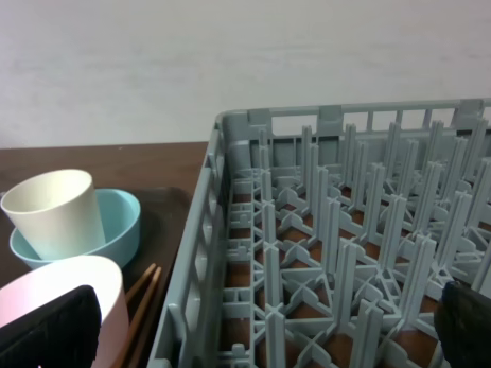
measured fingertip distance to the chopsticks at (138, 308): 0.24m
